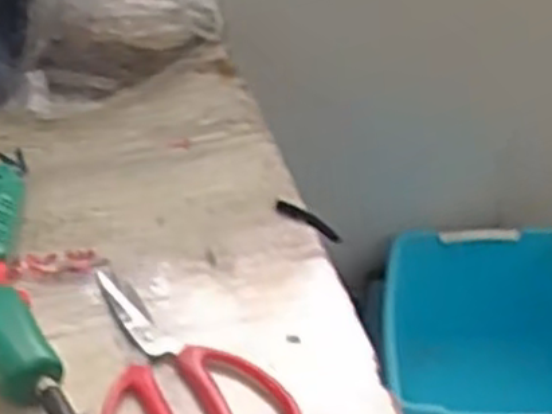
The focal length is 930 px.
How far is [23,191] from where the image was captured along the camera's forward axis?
68.1 centimetres

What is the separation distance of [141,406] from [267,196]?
213mm

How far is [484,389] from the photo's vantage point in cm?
128.8

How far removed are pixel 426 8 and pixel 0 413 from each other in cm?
84.6

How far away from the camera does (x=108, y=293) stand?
60.3cm

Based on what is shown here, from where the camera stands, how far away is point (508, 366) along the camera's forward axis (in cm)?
127.7

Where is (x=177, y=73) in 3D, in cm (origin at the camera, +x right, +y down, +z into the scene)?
(-8.9, -11.9, 82.8)

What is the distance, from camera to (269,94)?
4.198ft

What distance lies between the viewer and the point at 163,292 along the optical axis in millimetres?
607

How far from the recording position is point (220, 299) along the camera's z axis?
1.993 feet

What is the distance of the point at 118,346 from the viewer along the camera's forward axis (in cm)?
56.9

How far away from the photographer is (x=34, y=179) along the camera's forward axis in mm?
702

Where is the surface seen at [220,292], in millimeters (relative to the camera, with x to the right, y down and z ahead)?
(-38, 56, 614)

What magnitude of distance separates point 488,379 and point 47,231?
30.96 inches

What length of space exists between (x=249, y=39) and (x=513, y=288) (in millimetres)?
456

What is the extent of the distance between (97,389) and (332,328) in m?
0.147

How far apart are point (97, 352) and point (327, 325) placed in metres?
0.141

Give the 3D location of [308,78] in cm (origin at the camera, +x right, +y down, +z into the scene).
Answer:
(3.9, -17.7, 131.1)
